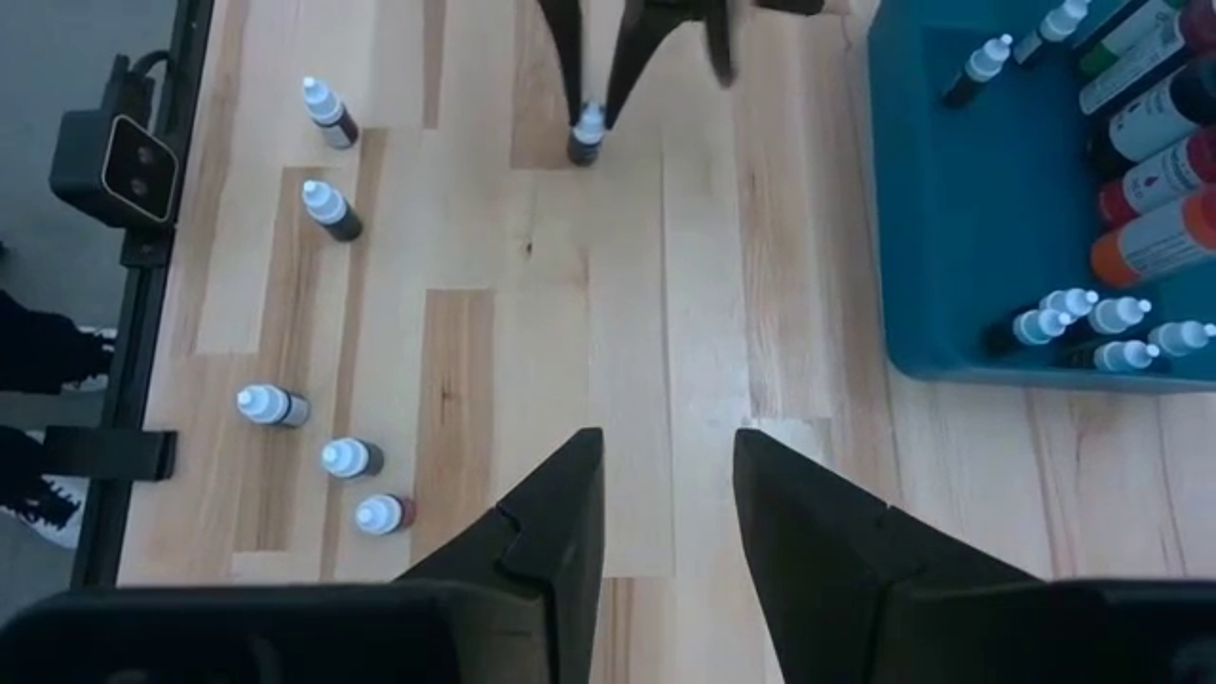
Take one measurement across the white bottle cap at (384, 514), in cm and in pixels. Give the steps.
True size ≈ 2.1 cm
Opposite edges: (356, 514), (403, 514)
Size in the image = 403 − 356 = 47 px
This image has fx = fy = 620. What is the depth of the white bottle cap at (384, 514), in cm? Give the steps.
Distance = focal length × true size ÷ size in the image = 620 × 2.1 ÷ 47 = 27.7 cm
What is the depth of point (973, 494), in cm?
32.9
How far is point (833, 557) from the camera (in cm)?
6.8
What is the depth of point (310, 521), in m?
0.311
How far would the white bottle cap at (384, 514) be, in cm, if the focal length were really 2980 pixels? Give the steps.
Distance = focal length × true size ÷ size in the image = 2980 × 2.1 ÷ 47 = 133.1 cm
